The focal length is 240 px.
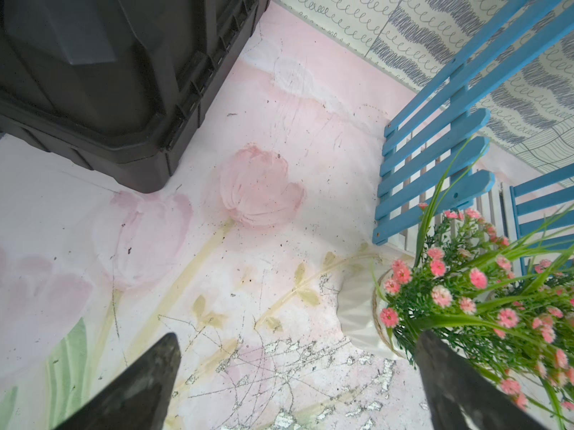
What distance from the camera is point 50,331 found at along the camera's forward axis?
21.4 centimetres

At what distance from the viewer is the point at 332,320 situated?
28.7cm

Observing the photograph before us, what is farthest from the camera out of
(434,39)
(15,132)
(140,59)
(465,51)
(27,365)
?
(434,39)

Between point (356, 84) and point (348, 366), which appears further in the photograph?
point (356, 84)

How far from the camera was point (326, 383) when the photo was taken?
264 mm

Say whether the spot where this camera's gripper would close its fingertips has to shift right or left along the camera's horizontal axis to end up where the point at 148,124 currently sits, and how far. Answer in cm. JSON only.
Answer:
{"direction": "left", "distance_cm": 10.2}

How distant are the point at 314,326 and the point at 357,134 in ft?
0.929

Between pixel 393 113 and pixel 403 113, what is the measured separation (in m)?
0.069

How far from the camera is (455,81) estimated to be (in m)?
0.275

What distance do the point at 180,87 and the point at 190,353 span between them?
222 millimetres

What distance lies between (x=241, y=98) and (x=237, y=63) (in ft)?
0.190

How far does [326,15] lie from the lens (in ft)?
1.483

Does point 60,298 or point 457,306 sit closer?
point 457,306

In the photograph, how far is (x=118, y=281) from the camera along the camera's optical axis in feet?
0.781

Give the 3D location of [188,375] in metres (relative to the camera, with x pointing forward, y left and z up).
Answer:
(0.232, 0.091, -0.139)

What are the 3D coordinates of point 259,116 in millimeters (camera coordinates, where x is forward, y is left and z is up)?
(343, 39, 131)

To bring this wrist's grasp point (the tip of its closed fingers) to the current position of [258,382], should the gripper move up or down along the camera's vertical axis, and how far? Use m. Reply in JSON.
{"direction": "down", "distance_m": 0.108}

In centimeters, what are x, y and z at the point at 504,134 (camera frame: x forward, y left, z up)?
(52.7, -50.4, 17.5)

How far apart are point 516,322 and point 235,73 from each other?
0.395 metres

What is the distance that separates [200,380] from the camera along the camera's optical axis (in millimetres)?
233

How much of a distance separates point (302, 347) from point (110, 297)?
0.194 meters

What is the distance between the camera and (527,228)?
1.320ft

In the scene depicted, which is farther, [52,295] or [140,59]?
[52,295]

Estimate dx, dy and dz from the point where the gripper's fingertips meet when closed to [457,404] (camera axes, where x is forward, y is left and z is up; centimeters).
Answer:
(-1.9, -5.1, -1.0)

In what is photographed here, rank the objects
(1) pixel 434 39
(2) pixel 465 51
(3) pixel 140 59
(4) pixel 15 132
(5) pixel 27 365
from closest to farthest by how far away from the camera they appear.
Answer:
(3) pixel 140 59 → (5) pixel 27 365 → (4) pixel 15 132 → (2) pixel 465 51 → (1) pixel 434 39

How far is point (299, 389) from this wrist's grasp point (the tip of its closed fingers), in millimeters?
200

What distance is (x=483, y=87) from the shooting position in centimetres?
23.1
